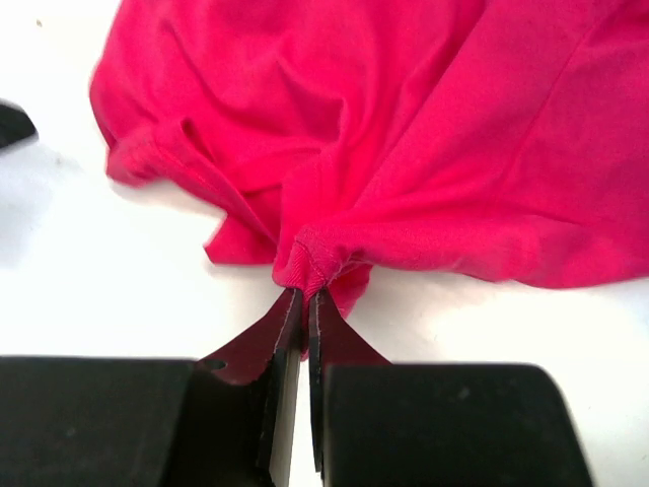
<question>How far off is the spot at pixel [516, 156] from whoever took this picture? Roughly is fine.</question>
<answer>Approx. 21 cm</answer>
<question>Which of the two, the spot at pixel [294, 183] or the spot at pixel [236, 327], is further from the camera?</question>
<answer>The spot at pixel [236, 327]</answer>
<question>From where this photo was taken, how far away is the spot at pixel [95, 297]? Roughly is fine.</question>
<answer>Approx. 26 cm</answer>
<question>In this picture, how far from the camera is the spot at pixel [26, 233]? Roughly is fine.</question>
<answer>Approx. 27 cm</answer>
